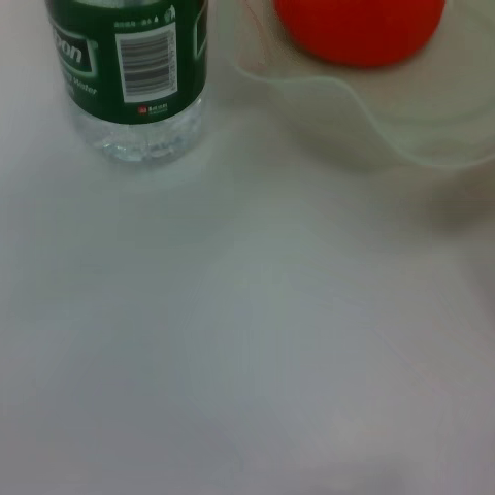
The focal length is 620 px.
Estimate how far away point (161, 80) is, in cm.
23.1
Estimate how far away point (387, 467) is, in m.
0.205
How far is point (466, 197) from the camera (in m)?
0.260
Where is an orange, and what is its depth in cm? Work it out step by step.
Position in the image: (359, 29)
Endpoints: (288, 34), (432, 34)
Apparent span = 432 - 288 = 144 px
Real span: about 6.5 cm
Distance from the camera = focal length * real span / apparent span = 620 * 6.5 / 144 = 28.0 cm
